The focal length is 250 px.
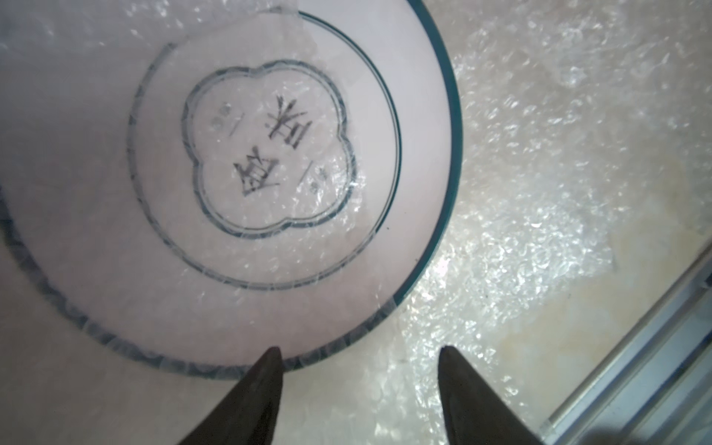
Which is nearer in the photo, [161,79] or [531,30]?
[161,79]

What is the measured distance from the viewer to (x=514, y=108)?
13.7cm

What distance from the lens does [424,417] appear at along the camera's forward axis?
0.139 metres

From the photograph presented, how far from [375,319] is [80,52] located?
173mm

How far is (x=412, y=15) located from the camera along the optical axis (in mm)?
124

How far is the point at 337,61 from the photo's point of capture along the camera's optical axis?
120 millimetres

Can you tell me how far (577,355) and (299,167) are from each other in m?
0.194

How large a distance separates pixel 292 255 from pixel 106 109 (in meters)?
0.100

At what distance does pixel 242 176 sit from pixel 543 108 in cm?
16.4

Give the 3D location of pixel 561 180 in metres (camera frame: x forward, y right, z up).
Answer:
(0.144, 0.117, 0.021)

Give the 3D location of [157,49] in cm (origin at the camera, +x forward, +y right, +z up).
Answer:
(11.0, -8.9, 7.0)

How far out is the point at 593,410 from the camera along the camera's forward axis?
0.154 meters

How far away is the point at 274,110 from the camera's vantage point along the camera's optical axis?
117 millimetres

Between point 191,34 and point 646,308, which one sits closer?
point 191,34

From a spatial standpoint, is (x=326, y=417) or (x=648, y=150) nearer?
(x=326, y=417)

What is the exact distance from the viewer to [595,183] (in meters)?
0.147

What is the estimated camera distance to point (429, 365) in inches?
5.42
